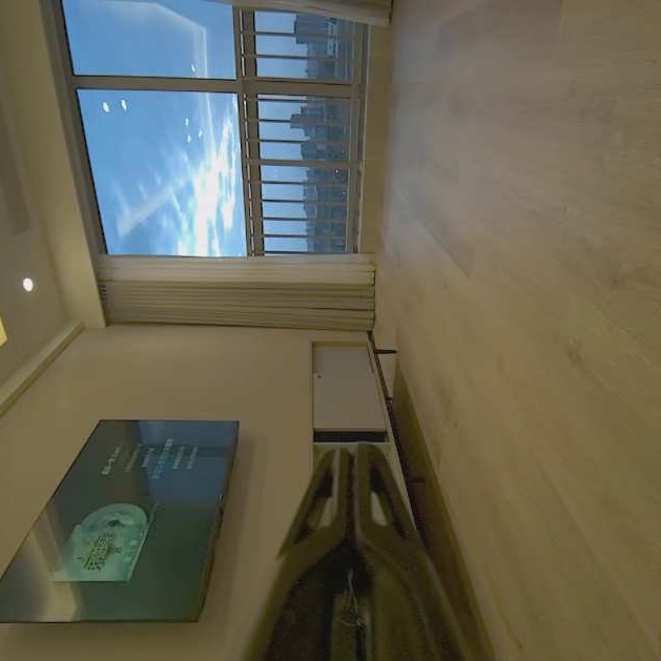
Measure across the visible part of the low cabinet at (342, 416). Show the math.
Actual size ≈ 33.9 cm
Edge pixels: (313, 416), (390, 416)
Size in pixels = 390 - 313 = 77 px
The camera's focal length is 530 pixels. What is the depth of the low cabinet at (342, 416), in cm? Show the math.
Distance = focal length · actual size / size in pixels = 530 · 33.9 / 77 = 233.3 cm
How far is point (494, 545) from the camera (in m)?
1.484
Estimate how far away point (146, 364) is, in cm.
360.6
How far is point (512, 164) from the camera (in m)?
1.322
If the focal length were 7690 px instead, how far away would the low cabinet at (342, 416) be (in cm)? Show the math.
Distance = focal length · actual size / size in pixels = 7690 · 33.9 / 77 = 3385.6 cm
